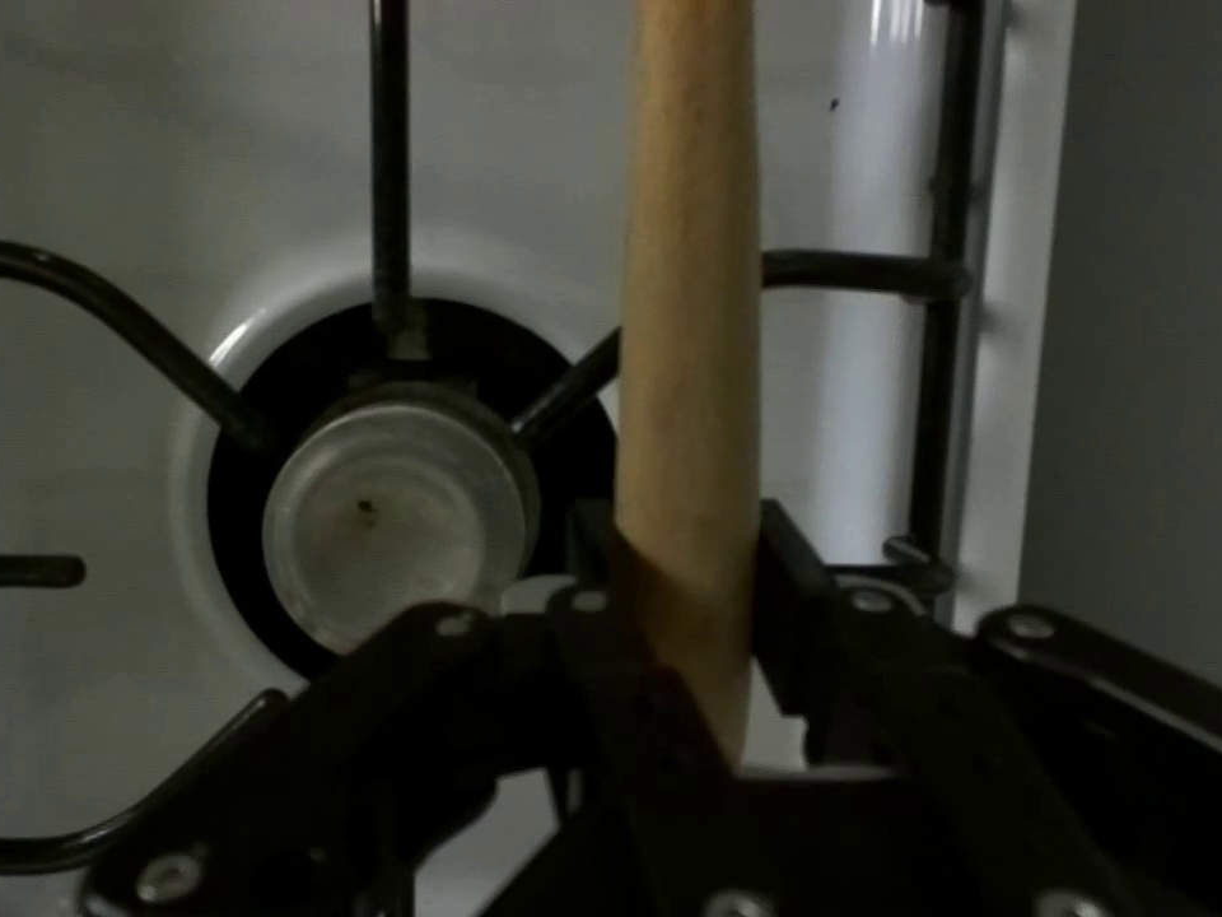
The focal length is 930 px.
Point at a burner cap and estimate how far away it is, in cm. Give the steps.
Position in the image: (400, 520)
Opposite edges: (263, 547), (533, 472)
Span in the image = sqrt((533 - 263)^2 + (547 - 472)^2) = 280 px
True span: about 6.5 cm
Depth = focal length * true span / span in the image = 930 * 6.5 / 280 = 21.6 cm
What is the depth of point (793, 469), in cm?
22.6
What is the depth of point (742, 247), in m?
0.15
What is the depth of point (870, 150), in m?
0.21
